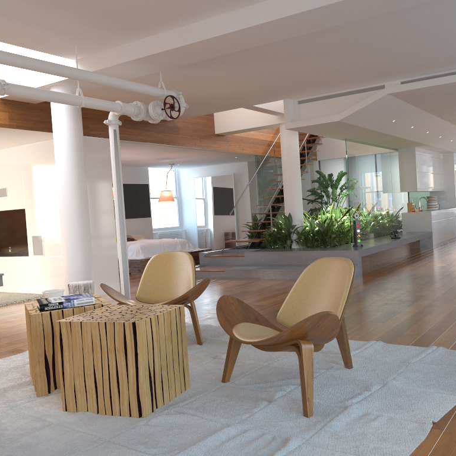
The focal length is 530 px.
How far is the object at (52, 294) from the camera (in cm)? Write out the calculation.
Endpoints: (42, 294), (64, 292)
True span ~ 15.4 cm
Span in pixels = sqrt((64 - 42)**2 + (294 - 292)**2) = 22 px
Distance = focal length * true span / span in pixels = 530 * 15.4 / 22 = 371.0 cm
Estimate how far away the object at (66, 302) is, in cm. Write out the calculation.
Endpoints: (38, 305), (94, 298)
True span ~ 37.4 cm
Span in pixels = sqrt((94 - 38)**2 + (305 - 298)**2) = 56 px
Distance = focal length * true span / span in pixels = 530 * 37.4 / 56 = 354.0 cm
